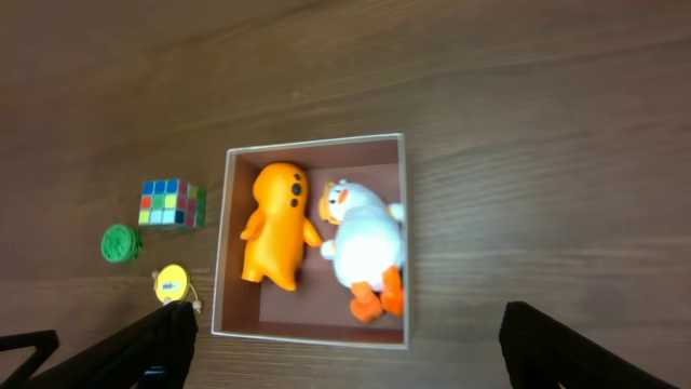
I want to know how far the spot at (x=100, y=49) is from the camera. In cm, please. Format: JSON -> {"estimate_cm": 63.1}
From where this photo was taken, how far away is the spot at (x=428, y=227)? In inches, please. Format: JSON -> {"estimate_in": 15.6}
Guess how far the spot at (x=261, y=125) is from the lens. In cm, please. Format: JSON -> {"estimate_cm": 49.3}
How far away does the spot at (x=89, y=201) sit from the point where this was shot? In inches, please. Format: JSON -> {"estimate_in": 21.9}
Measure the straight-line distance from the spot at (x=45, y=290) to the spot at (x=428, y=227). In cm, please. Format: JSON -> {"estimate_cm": 58.5}
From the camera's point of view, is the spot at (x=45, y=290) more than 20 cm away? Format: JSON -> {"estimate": true}
